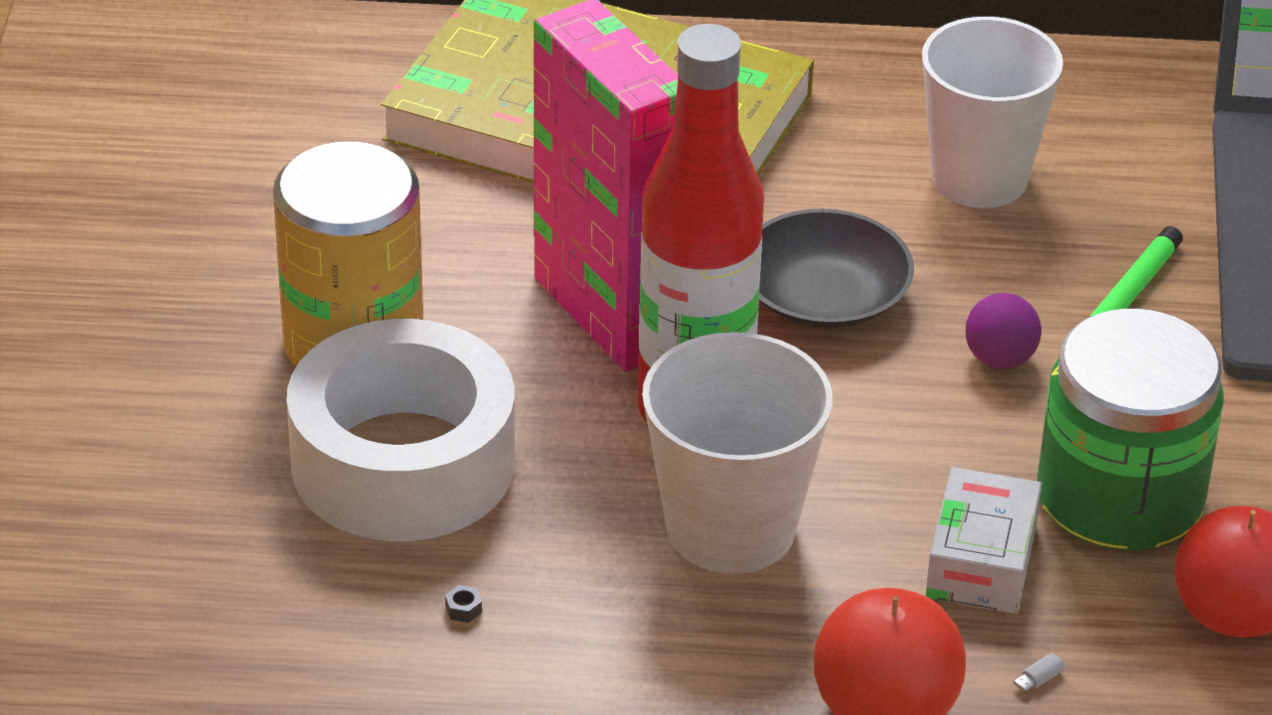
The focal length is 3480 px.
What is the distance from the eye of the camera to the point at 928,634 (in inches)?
62.85

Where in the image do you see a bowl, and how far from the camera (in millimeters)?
(832, 267), 1881 millimeters

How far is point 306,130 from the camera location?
197.0 centimetres

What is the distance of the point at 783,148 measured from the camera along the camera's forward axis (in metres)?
1.966

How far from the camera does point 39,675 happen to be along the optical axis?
65.01 inches

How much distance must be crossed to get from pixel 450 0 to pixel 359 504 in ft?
2.322

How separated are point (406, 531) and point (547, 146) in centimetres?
22.3

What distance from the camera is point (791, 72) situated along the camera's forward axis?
1.976m

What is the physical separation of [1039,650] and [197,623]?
407 millimetres

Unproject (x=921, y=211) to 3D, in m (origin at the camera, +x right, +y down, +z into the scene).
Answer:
(0.158, -0.081, 1.926)

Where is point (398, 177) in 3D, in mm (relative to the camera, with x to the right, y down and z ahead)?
(-120, -92, 1764)

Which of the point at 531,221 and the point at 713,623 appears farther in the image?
the point at 531,221

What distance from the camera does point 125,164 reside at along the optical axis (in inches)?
76.54

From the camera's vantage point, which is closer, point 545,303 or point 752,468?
point 752,468

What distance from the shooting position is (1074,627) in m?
1.687

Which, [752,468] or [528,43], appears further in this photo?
[528,43]

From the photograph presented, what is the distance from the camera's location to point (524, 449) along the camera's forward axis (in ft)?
5.824

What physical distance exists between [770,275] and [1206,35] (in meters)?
0.578

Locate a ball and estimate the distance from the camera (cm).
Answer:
[1003, 331], 180.1 cm
